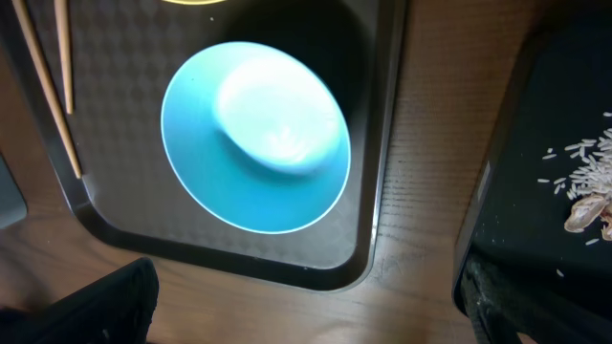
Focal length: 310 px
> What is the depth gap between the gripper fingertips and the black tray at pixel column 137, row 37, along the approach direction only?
16.9cm.
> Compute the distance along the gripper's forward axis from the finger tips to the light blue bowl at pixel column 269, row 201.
12.5cm.
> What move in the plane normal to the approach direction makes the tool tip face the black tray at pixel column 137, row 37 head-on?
Left by 12.1cm; up by 6.6cm.
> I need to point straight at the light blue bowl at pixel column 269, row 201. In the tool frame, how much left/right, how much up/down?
Left by 2.5cm; down by 4.3cm.
